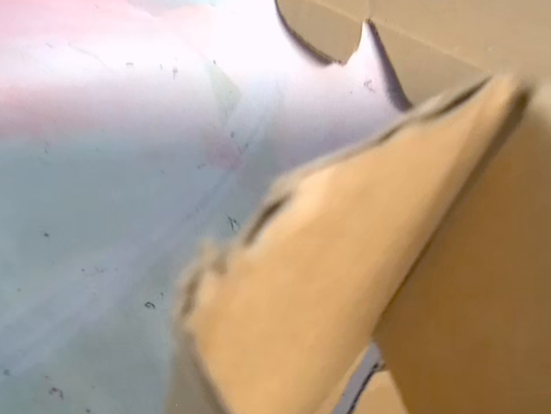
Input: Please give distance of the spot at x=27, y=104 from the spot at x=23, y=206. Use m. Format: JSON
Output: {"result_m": 0.042}
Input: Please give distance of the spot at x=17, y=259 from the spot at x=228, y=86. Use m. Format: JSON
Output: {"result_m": 0.116}
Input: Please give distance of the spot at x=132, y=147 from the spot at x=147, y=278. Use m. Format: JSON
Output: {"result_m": 0.053}
